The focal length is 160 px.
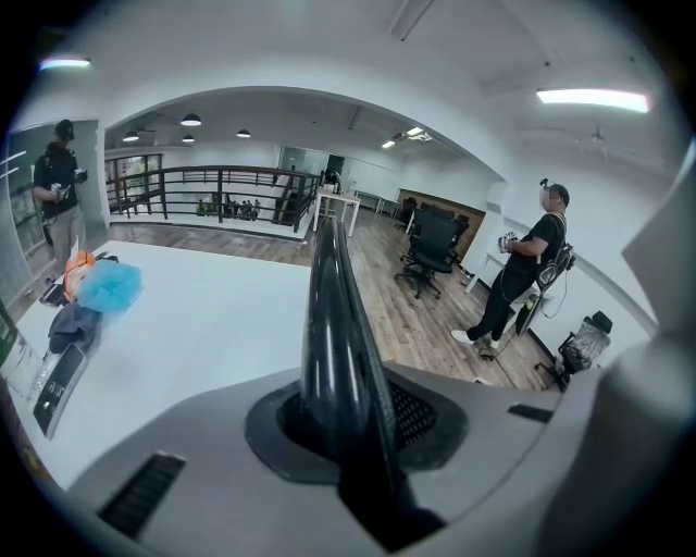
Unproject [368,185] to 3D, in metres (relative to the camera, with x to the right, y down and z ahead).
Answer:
(0.711, -3.711, 5.877)

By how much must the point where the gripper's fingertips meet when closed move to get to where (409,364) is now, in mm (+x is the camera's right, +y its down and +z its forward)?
(450, 599, 1037)

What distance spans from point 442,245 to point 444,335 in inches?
48.72

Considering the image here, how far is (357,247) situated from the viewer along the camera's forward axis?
2.915 meters

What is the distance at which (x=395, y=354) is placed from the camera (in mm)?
1214

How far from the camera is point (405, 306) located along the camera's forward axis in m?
1.774

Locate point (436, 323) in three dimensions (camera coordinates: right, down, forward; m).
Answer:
(0.944, 0.471, 1.642)

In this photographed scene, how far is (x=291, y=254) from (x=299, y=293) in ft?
6.371

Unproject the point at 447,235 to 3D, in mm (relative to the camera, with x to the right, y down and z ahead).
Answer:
(1351, -624, 2045)

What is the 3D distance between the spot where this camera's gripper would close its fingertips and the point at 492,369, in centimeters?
197.5

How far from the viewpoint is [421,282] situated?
237.7cm

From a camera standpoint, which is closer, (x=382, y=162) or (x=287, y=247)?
(x=287, y=247)

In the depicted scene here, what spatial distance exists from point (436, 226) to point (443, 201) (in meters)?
3.109

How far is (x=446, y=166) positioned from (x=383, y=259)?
4.106m

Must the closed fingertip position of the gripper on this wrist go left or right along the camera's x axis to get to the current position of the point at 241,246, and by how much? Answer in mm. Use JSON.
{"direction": "left", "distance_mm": 1513}

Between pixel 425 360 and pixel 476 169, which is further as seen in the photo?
pixel 476 169

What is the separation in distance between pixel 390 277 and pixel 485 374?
5.226 ft

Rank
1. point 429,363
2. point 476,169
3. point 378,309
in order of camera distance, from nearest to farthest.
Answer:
point 429,363 → point 378,309 → point 476,169

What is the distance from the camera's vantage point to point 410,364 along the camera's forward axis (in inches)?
45.23

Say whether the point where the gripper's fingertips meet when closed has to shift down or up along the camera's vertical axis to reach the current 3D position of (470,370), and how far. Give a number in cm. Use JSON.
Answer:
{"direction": "down", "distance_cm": 76.1}

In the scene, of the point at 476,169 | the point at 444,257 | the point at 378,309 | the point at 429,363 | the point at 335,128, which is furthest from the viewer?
the point at 335,128

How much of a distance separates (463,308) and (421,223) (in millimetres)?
1356

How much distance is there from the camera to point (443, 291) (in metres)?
2.323

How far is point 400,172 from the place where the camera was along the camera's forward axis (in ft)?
18.505

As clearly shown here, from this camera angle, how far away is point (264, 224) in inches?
104.30

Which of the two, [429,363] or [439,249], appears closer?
[429,363]

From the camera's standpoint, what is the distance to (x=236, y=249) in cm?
194.5
